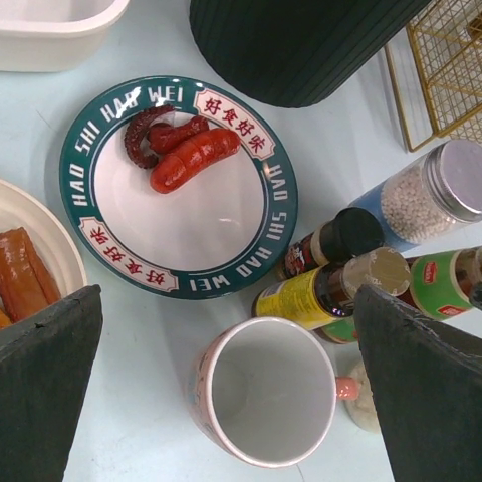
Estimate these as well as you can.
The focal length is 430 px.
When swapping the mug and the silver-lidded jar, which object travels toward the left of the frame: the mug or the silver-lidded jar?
the silver-lidded jar
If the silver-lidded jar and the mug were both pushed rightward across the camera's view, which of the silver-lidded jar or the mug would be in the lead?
the silver-lidded jar
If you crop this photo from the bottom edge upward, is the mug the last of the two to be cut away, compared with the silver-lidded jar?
no
